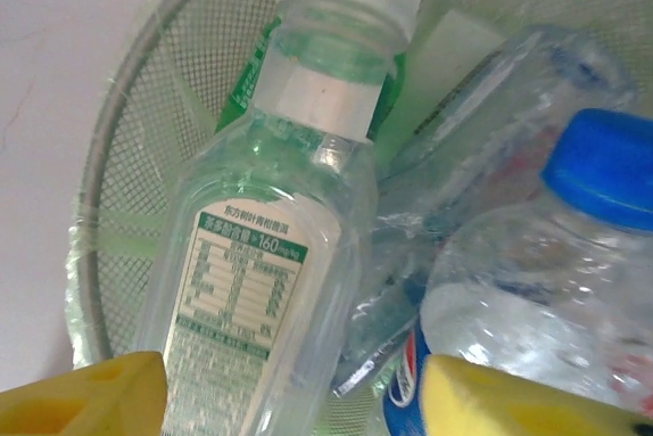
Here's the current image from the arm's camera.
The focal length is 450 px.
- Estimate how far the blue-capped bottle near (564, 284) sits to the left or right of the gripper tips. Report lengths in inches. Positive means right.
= 2.6
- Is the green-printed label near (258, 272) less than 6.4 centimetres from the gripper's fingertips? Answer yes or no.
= Yes
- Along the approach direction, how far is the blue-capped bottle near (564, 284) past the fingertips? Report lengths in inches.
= 0.9
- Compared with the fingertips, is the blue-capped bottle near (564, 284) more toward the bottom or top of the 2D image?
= Top
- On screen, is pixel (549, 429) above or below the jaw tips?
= Below
